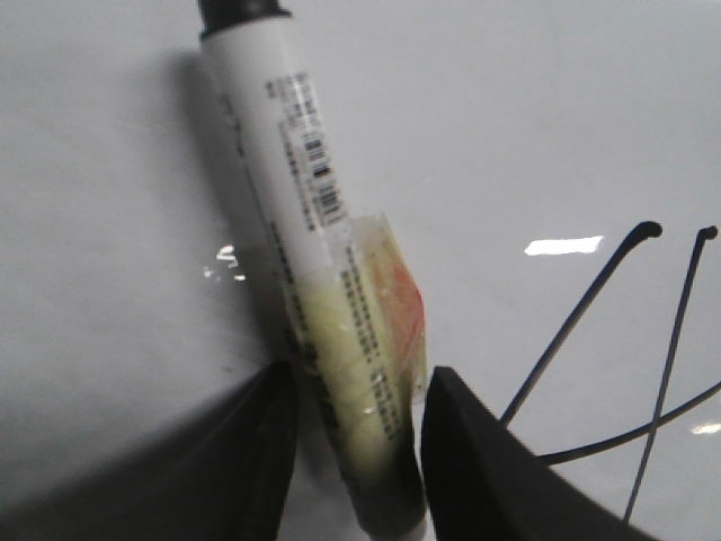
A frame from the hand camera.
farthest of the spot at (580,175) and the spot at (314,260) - the spot at (580,175)
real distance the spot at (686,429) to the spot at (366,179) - 142 millimeters
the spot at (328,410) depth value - 109 millimeters
